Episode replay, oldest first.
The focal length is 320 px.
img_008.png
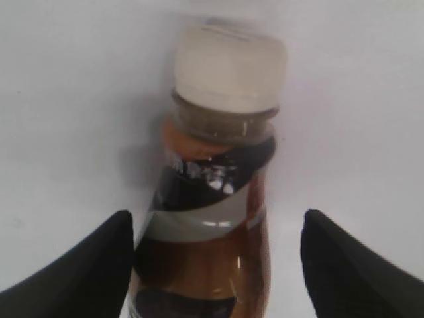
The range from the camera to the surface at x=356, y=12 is 11 cm.
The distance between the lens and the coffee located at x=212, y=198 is 10 cm.
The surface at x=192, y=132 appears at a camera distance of 10 cm.
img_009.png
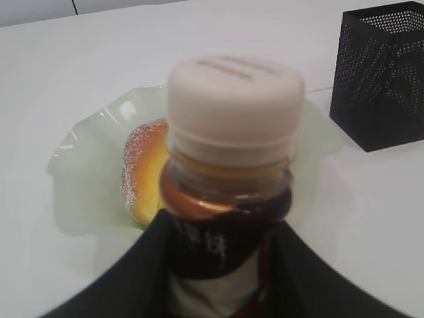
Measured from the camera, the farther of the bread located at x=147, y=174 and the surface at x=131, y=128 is the surface at x=131, y=128.
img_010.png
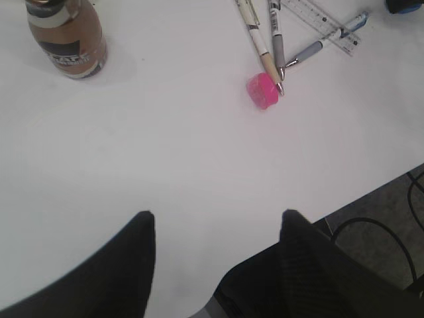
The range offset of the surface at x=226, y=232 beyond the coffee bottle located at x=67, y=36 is 11 cm.
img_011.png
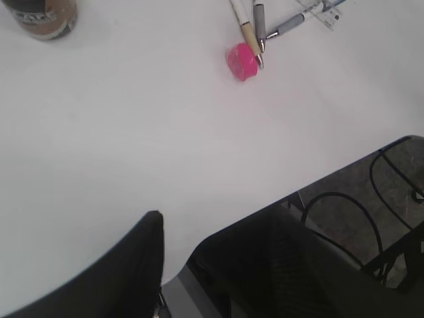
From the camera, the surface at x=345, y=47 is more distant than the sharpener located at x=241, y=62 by 7 cm.
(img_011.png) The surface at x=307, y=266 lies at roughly 8 cm from the camera.
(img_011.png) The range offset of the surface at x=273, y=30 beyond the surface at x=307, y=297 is 31 cm.
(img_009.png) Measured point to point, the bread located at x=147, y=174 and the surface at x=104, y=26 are 61 cm apart.
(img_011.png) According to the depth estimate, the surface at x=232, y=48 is 37 cm from the camera.
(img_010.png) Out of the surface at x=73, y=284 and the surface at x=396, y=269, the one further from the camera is the surface at x=396, y=269.
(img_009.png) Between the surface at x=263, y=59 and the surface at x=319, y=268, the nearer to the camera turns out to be the surface at x=319, y=268.
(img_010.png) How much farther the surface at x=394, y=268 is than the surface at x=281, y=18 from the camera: 95 cm.
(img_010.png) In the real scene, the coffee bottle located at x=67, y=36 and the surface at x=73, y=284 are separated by 24 cm, point to point.
